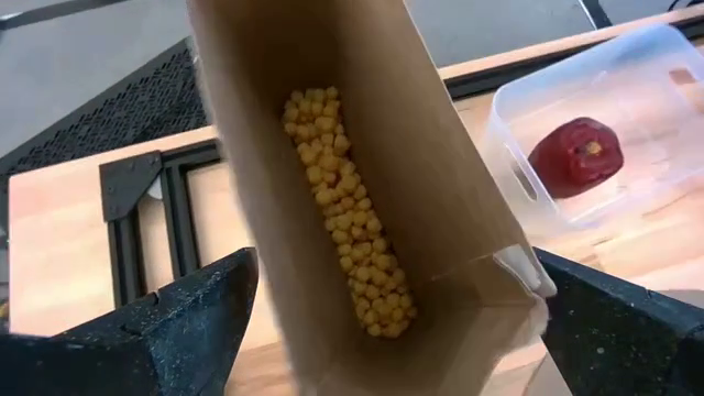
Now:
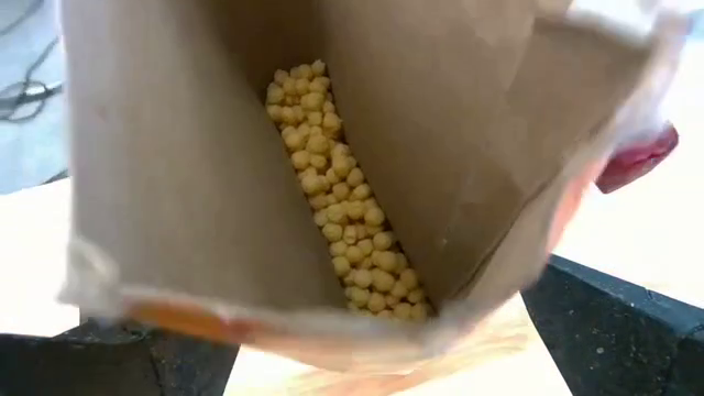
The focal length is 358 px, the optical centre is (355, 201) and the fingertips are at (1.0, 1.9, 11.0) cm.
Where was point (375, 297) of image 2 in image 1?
[372, 288]
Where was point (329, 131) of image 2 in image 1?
[339, 150]
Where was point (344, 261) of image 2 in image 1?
[349, 260]
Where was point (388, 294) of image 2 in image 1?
[382, 287]
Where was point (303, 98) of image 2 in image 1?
[317, 120]
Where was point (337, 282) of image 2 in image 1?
[343, 277]
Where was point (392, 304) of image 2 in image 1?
[385, 294]
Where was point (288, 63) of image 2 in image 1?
[304, 85]
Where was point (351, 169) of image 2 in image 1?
[357, 186]
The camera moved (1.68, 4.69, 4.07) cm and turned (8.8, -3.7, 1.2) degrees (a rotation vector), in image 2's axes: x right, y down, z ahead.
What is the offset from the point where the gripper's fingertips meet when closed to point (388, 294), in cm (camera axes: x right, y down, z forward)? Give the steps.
In image 1: (382, 287)
Lens distortion: small
Corrected for the turn = (382, 287) rotated by (-8.8, 3.7, -1.2) degrees = (410, 348)
Disparity in y = 348 - 294 = 54 px
Pixels from centre = 348 - 201 = 147 px
Depth = (focal length × move down - pixels from centre × move ahead) / disparity = (358 × 4.69 - 147 × 4.07) / 54 = (1679.02 - 598.29) / 54 = 1080.73 / 54 = 20.0 cm
Right of the camera = (x - centre x) × depth / focal length = (388 - 355) × 20.0 / 358 = 1.8 cm
Down from the camera = (y - centre y) × depth / focal length = (294 - 201) × 20.0 / 358 = 5.2 cm
From the fingertips = (right, down, depth) - fingertips = (1.8, 5.2, 20.0) - (1.0, 1.9, 11.0) = (0.8, 3.3, 9.0) cm
Between the fingers? no
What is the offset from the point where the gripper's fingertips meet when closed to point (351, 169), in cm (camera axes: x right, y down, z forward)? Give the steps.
In image 1: (357, 186)
Lens distortion: small
Corrected for the turn = (357, 186) rotated by (-8.8, 3.7, -1.2) degrees = (381, 241)
Disparity in y = 241 - 169 = 72 px
Pixels from centre = 241 - 201 = 40 px
Depth = (focal length × move down - pixels from centre × move ahead) / disparity = (358 × 4.69 - 40 × 4.07) / 72 = (1679.02 - 162.8) / 72 = 1516.22 / 72 = 21.1 cm
Right of the camera = (x - centre x) × depth / focal length = (351 - 355) × 21.1 / 358 = -0.2 cm
Down from the camera = (y - centre y) × depth / focal length = (169 - 201) × 21.1 / 358 = -1.9 cm
From the fingertips = (right, down, depth) - fingertips = (-0.2, -1.9, 21.1) - (1.0, 1.9, 11.0) = (-1.2, -3.8, 10.1) cm
Between the fingers? no
